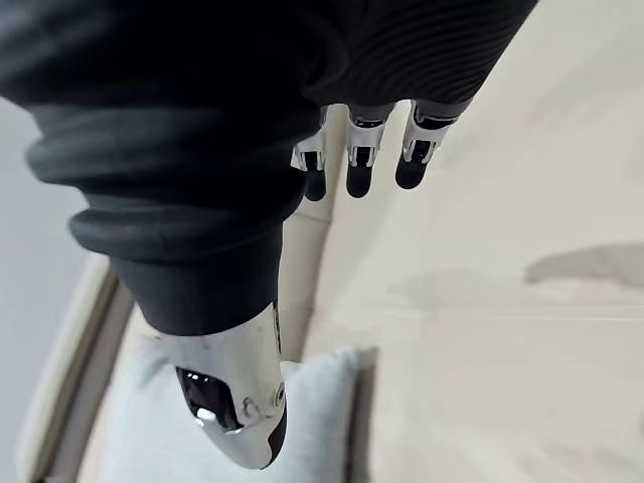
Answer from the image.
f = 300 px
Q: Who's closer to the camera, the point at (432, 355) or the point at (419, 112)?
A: the point at (419, 112)
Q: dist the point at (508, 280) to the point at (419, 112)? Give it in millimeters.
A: 195 mm
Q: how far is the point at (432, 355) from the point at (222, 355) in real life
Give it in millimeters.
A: 281 mm
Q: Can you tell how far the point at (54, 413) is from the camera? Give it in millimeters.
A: 501 mm
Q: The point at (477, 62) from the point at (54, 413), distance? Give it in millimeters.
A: 710 mm
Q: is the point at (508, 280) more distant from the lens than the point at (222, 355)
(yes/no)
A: yes
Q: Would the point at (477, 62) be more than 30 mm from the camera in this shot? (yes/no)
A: yes
